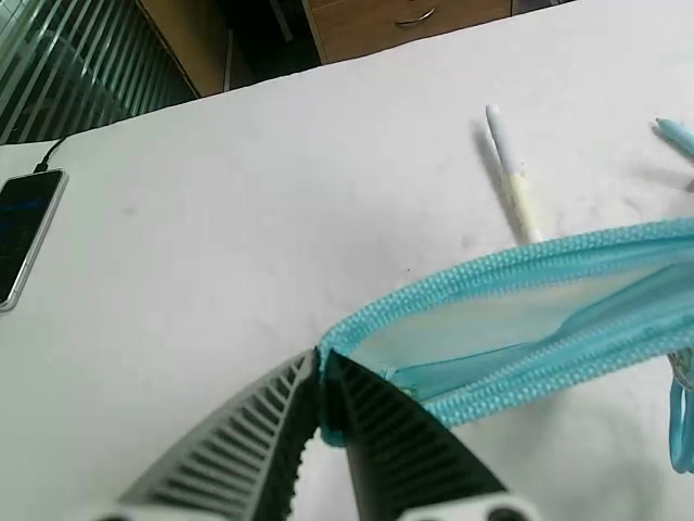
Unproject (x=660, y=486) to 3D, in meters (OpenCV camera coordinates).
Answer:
(0.177, 0.127, 0.267)

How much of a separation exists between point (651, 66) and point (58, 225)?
56.7 centimetres

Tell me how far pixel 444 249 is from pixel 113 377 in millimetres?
275

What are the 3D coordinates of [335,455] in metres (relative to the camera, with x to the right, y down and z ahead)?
(0.000, 0.126, 0.309)

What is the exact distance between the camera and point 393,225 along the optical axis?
0.40 meters

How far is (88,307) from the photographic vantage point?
433 mm

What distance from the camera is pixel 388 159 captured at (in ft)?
1.43

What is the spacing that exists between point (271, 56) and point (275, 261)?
152.7cm

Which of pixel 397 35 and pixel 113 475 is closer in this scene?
pixel 113 475

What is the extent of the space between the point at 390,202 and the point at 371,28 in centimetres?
99.2

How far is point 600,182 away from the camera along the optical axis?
367 millimetres

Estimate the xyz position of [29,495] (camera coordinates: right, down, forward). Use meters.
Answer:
(-0.221, 0.174, 0.355)

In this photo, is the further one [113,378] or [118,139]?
[118,139]

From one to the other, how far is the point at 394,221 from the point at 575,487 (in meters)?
0.22

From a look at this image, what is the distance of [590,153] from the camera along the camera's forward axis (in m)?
0.38

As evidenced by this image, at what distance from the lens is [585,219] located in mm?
355

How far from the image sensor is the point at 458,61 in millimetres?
478

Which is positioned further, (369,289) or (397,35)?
(397,35)

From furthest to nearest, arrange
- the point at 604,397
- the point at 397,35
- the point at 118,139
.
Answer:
the point at 397,35, the point at 118,139, the point at 604,397

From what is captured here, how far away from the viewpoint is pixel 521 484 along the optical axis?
28.1 centimetres

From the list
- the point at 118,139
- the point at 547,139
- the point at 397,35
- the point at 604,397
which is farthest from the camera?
the point at 397,35

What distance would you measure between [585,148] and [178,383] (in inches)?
14.19

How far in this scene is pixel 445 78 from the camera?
1.546 ft
